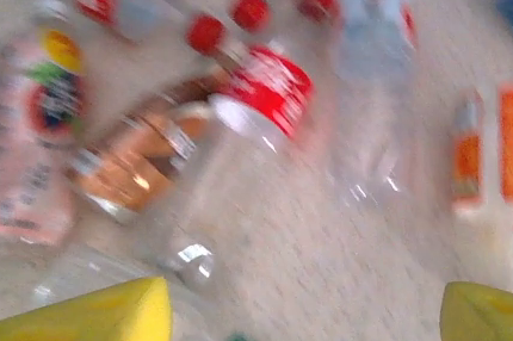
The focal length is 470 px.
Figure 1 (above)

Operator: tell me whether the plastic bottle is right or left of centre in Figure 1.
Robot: right
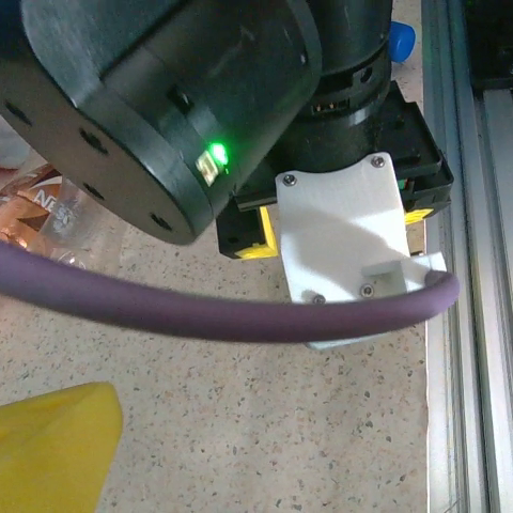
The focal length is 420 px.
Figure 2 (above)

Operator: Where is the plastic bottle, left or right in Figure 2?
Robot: left
